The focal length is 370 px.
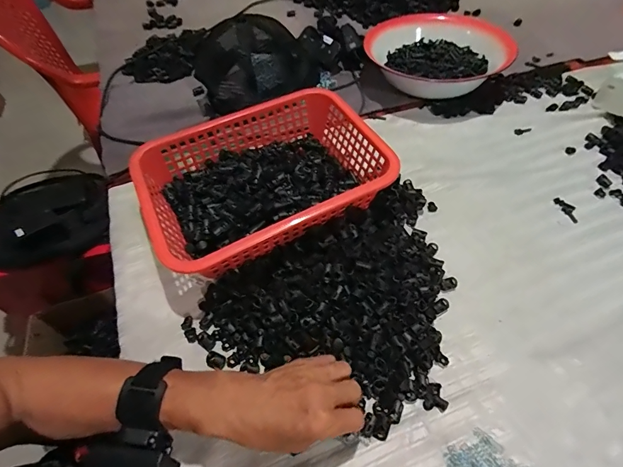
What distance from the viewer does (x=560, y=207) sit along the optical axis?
0.522 metres

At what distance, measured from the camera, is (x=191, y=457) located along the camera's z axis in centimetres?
34.6

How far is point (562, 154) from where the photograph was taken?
0.579 metres

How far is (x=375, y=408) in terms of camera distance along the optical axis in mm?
370

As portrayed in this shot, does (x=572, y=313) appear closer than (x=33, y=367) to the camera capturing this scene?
No

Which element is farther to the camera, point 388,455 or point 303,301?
point 303,301

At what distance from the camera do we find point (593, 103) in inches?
25.11

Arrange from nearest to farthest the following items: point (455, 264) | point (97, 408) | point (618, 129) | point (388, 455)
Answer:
point (97, 408), point (388, 455), point (455, 264), point (618, 129)

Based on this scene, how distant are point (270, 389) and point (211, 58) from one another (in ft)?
1.880

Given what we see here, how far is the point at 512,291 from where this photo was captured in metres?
0.450

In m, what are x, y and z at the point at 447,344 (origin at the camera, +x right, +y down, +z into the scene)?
(0.151, 0.124, 0.411)

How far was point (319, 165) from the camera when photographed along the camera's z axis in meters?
0.529

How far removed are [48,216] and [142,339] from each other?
1.505 ft

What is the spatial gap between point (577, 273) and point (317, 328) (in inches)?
13.16

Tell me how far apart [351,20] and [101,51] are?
659 millimetres

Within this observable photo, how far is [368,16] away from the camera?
2.734 feet

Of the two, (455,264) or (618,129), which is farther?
(618,129)

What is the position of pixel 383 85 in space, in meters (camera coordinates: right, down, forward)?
(0.137, -0.279, 0.697)

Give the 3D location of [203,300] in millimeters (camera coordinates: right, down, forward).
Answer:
(-128, 80, 439)

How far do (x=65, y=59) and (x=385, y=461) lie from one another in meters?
1.232

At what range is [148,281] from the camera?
0.454 m

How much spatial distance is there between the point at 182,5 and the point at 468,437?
993 mm

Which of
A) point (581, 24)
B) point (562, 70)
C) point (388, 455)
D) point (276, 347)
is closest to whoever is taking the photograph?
point (388, 455)
